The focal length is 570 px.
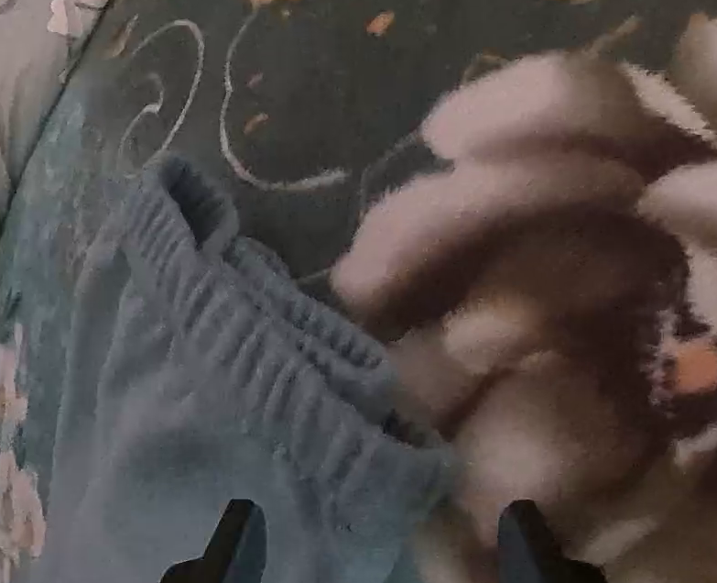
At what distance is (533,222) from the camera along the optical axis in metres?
0.120

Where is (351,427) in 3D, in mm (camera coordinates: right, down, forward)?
(-2, 29, 116)

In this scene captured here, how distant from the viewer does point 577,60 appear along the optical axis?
0.388ft

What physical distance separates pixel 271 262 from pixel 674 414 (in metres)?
0.111

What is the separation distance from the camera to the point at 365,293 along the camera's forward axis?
146mm

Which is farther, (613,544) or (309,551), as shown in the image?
(309,551)

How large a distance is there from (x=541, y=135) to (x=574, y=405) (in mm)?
61

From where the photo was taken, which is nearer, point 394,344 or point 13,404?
point 394,344

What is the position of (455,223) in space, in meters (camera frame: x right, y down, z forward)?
(0.023, -0.017, 0.133)

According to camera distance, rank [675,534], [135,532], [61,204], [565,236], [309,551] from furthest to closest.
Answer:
1. [61,204]
2. [135,532]
3. [309,551]
4. [565,236]
5. [675,534]

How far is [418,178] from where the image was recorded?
141 millimetres

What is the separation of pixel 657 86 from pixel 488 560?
0.113 metres

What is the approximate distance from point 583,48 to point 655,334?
6.9cm

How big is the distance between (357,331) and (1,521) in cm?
35.8

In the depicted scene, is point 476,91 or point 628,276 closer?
point 628,276

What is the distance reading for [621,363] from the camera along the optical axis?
0.104m

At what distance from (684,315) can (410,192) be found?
73 mm

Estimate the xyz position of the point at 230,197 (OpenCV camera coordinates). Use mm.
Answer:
(-40, -30, 174)

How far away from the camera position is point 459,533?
11.9 centimetres

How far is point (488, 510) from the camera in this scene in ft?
0.378

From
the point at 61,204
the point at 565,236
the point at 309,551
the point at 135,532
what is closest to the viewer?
the point at 565,236

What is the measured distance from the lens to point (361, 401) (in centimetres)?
12.3

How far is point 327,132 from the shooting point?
0.535ft
